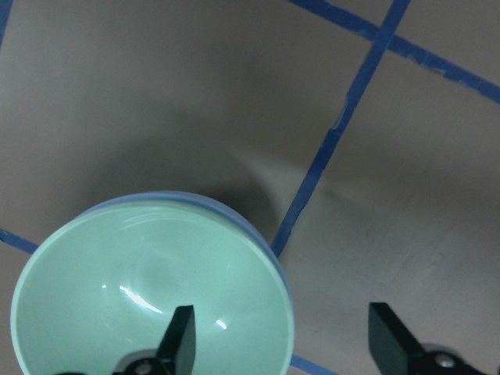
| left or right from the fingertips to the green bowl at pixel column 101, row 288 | left |
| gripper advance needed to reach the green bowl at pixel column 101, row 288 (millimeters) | 87 |
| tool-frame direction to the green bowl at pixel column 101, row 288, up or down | down |
